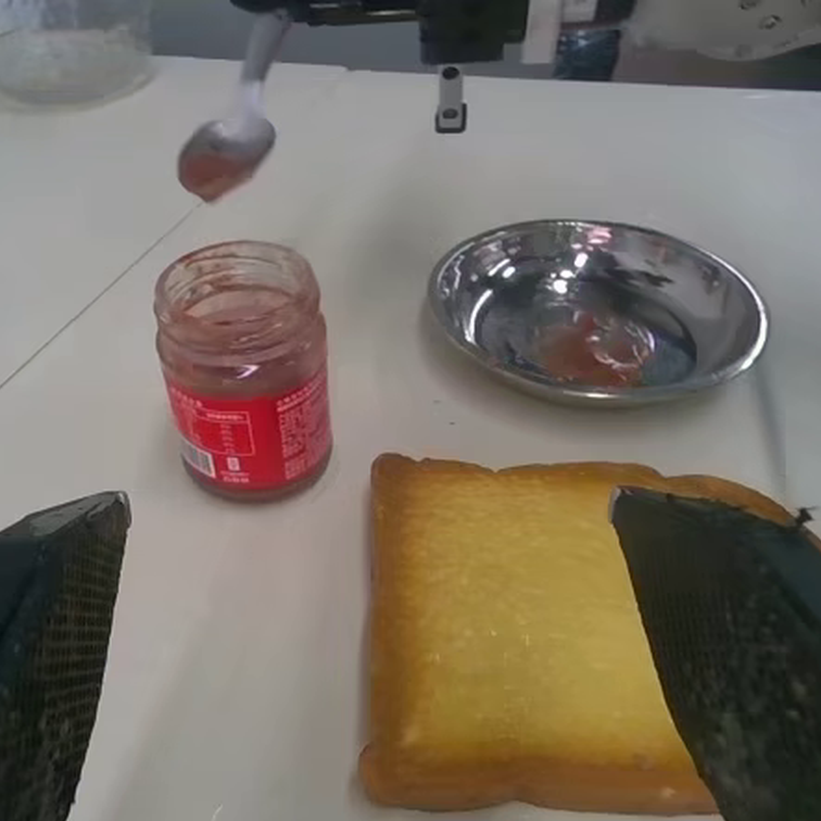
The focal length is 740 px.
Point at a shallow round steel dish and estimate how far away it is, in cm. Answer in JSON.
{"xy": [590, 314], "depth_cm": 33.3}
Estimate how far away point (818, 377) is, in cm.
30.0
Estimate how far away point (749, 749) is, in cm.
7.0
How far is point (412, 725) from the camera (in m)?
0.183
